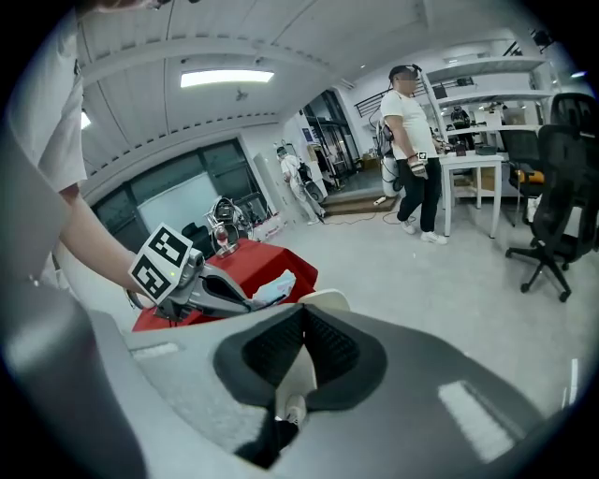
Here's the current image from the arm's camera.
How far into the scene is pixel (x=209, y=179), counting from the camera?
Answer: about 2.63 m
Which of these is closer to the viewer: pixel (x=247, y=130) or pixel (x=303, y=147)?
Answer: pixel (x=247, y=130)
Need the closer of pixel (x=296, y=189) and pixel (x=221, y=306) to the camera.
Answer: pixel (x=221, y=306)
